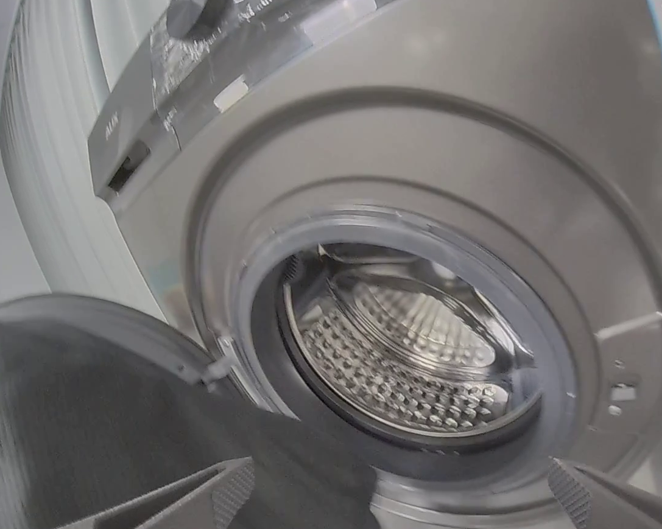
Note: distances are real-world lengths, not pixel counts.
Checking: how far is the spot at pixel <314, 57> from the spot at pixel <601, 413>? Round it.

approximately 0.29 m

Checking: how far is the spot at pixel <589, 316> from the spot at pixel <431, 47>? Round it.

approximately 0.17 m

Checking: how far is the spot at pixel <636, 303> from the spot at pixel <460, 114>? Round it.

approximately 0.14 m

